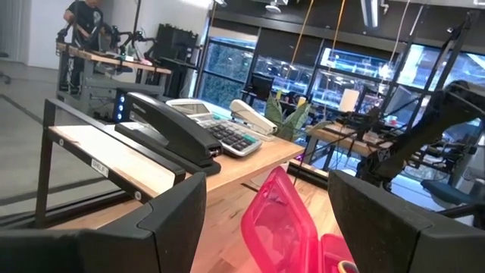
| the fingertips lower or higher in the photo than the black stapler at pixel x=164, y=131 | Lower. |
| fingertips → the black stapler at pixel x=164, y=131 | 8.4 in. |
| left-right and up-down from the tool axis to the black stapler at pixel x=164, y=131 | 4.2 in left / 1.4 in down. |
